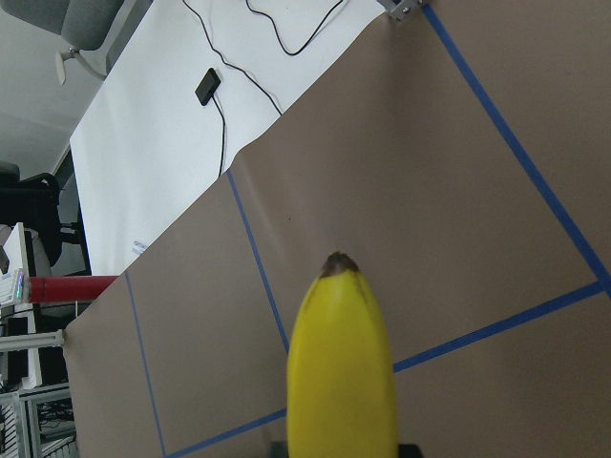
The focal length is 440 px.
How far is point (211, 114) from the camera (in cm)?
98.5
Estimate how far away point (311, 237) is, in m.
0.623
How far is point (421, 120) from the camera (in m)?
0.519
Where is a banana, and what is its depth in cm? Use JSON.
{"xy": [342, 398], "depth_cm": 12.9}
